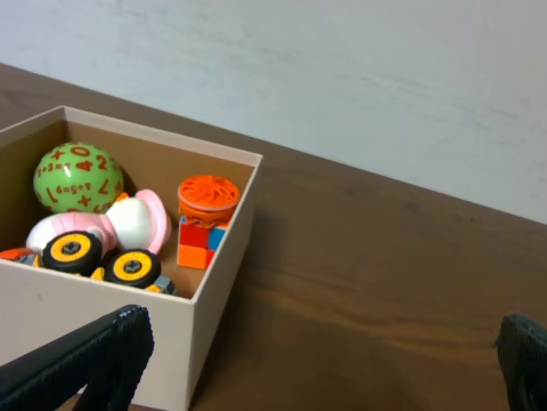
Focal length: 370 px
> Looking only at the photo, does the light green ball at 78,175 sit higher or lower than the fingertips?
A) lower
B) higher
B
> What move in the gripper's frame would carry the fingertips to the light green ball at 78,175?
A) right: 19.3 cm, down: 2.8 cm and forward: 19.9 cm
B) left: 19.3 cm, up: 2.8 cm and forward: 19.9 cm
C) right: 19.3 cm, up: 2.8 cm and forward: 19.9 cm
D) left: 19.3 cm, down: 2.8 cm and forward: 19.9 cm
D
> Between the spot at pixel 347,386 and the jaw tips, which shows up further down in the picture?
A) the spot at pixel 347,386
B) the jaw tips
A
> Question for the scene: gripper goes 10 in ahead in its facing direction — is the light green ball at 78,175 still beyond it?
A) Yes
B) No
B
